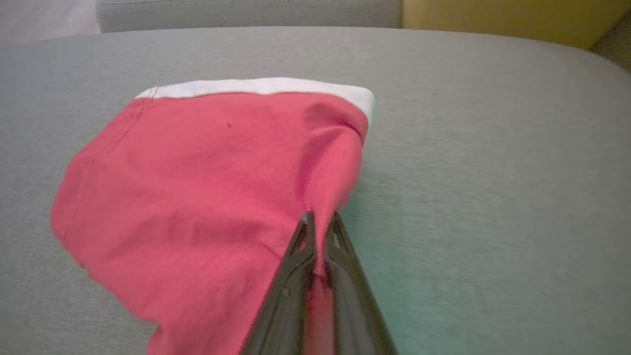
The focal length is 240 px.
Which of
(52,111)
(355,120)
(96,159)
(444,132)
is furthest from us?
(52,111)

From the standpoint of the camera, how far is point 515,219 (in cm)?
18.6

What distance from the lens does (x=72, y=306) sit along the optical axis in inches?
7.08

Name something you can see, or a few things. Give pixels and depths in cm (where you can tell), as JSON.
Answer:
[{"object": "white band", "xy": [256, 87]}, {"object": "garment", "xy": [196, 197], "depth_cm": 15.8}]

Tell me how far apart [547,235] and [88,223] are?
333 millimetres

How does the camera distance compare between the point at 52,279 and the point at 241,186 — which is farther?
the point at 52,279

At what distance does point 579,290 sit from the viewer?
0.530 ft

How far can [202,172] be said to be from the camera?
17.2 centimetres

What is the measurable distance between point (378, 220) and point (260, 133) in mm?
111

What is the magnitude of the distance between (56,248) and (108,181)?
0.317ft

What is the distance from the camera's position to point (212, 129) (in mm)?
186

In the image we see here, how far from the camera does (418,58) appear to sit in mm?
279

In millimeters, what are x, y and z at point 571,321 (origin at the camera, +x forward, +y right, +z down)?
(154, 173, 84)

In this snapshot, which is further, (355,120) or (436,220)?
(436,220)

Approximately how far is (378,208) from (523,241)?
0.110 m

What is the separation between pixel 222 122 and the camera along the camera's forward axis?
0.189m

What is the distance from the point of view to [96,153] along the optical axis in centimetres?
18.6

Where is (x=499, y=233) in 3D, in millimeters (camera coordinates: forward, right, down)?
(182, 139, 27)
